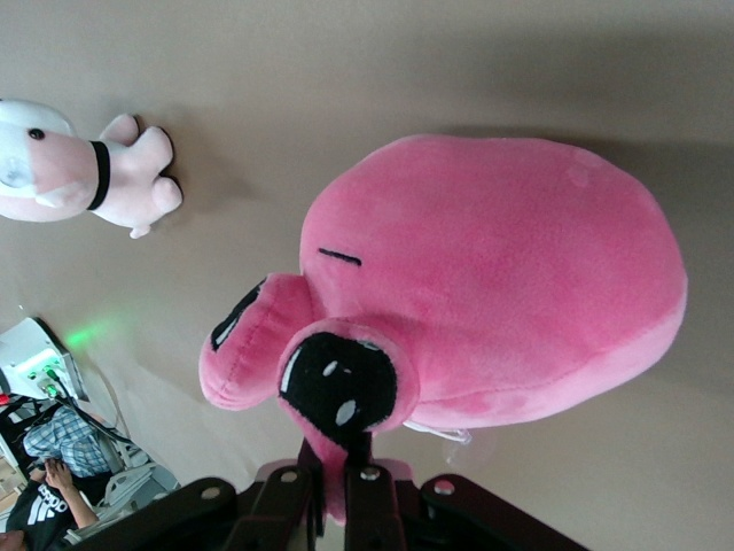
ok so the surface at 497,136 and the pink toy at 505,288, which one is further away from the camera in this shot
the surface at 497,136

ok so the surface at 185,133 and the surface at 268,57, which one is further away from the camera in this shot
the surface at 185,133

ok so the surface at 575,294 and the surface at 31,395, which one is further away from the camera in this shot
the surface at 31,395

ok so the surface at 134,160 and the surface at 310,54, which one is further away from the camera in this shot
the surface at 134,160

What's the length of the vector from the pink toy at 505,288 to the surface at 134,160?
43.6 centimetres

Can you measure the surface at 31,395 to the surface at 185,133?
93.7 centimetres

